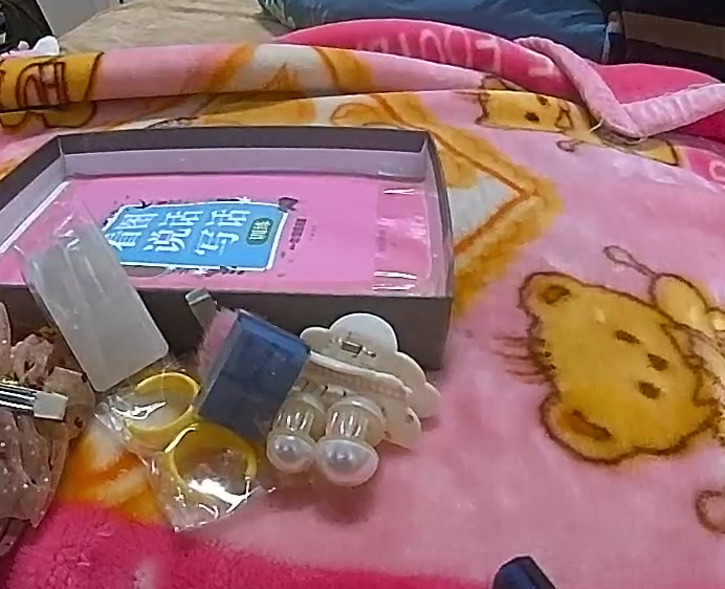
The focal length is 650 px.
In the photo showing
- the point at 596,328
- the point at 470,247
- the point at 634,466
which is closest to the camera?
the point at 634,466

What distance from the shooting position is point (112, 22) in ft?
4.001

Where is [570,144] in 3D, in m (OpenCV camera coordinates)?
(0.189, -0.136, 0.546)

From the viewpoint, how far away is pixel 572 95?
0.629 metres

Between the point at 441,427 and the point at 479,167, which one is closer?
the point at 441,427

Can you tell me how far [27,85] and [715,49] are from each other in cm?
73.7

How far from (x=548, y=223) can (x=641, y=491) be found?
9.13 inches

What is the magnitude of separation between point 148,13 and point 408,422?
52.23 inches

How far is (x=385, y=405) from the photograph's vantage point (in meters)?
0.260

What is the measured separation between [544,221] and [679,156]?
0.238 meters

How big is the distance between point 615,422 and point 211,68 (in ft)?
1.670

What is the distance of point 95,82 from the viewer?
0.590 metres

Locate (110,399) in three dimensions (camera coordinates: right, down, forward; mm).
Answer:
(-116, 48, 279)

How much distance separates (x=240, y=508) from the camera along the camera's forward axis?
0.239 meters

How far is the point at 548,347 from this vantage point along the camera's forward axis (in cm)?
32.9

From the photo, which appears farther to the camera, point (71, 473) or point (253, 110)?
point (253, 110)

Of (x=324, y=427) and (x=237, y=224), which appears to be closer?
(x=324, y=427)

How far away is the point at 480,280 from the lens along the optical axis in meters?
0.384

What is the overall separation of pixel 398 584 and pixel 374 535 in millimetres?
23

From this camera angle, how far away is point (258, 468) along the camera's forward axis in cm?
24.9

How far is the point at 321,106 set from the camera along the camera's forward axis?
61.9 cm

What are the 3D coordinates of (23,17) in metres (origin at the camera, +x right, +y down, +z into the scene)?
(-1.175, -1.077, 1.981)

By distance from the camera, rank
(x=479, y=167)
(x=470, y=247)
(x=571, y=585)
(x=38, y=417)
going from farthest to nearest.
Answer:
(x=479, y=167) → (x=470, y=247) → (x=38, y=417) → (x=571, y=585)
